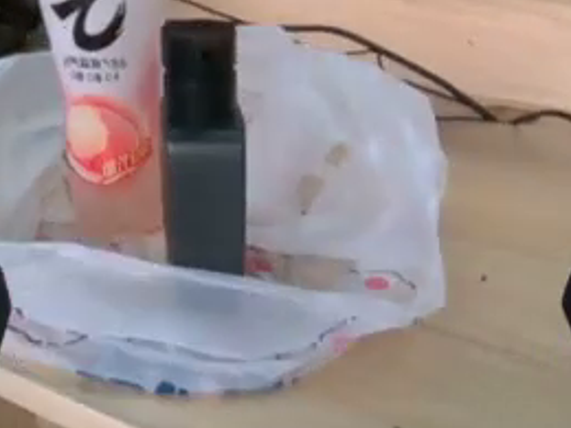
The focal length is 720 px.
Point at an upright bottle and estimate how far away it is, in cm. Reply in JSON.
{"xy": [97, 73], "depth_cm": 36.3}
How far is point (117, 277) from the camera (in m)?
0.32
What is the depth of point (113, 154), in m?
0.39
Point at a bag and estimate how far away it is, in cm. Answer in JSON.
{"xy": [196, 282], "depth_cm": 31.0}
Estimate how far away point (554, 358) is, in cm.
32.8
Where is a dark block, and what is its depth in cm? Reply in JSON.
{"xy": [205, 141], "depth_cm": 29.7}
